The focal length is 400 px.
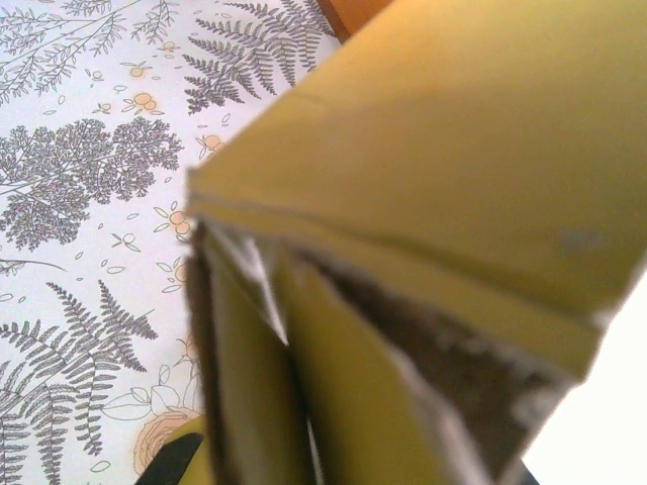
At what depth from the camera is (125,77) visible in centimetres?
28.4

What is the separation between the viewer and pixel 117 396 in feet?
0.709

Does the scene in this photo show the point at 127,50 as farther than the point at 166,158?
Yes

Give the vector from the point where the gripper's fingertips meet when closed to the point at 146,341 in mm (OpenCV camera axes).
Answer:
(-107, 23, 134)

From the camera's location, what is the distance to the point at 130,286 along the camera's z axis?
0.237 m

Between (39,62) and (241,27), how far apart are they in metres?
0.147

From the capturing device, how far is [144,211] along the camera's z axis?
0.253 m

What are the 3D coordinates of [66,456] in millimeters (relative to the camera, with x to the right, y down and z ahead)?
(-136, 111, 204)

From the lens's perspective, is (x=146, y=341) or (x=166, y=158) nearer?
(x=146, y=341)

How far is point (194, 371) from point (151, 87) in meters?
0.203

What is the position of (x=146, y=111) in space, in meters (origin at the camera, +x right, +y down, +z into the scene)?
(-0.128, -0.093, 0.277)

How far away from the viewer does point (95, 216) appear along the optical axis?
0.247m

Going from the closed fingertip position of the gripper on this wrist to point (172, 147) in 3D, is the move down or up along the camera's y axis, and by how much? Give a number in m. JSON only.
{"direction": "up", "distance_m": 0.101}

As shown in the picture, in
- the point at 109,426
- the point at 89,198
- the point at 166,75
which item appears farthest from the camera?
the point at 166,75

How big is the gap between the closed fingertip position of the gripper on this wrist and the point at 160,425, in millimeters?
167

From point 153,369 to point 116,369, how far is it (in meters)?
0.020

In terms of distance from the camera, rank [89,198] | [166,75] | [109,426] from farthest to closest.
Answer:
[166,75] > [89,198] > [109,426]

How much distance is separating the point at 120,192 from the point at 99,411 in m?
0.132

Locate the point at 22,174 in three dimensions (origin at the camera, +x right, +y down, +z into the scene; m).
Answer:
(-0.194, -0.044, 0.249)

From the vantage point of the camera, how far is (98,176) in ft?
0.840

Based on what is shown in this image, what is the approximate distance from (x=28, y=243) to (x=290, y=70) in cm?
21.6

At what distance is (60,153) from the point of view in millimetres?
257

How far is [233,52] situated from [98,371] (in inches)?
9.61

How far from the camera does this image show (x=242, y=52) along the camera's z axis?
1.008ft

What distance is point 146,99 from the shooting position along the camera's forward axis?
0.919 ft

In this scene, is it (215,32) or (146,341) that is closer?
(146,341)
